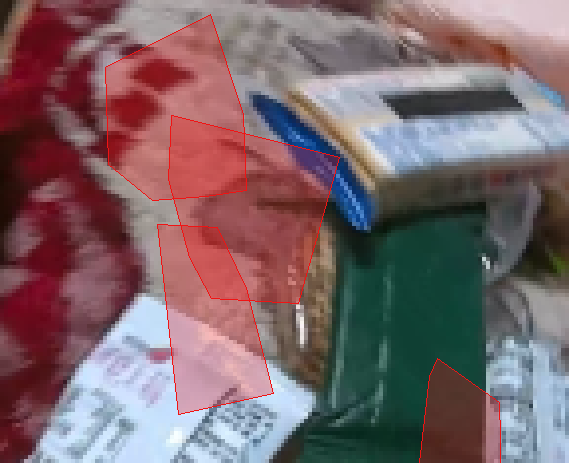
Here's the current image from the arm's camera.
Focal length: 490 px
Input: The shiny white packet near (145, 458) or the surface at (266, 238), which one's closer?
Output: the shiny white packet near (145, 458)
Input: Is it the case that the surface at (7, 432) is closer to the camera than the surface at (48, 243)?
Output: yep
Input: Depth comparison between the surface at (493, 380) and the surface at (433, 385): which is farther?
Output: the surface at (493, 380)
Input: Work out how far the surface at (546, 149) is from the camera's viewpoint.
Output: about 14.6 cm
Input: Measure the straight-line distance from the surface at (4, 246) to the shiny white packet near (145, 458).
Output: about 10.4 cm
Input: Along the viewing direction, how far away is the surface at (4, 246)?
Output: about 16.3 cm
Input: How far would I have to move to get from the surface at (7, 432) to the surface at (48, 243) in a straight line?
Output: about 7.2 cm
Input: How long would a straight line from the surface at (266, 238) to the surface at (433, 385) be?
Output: about 8.6 cm
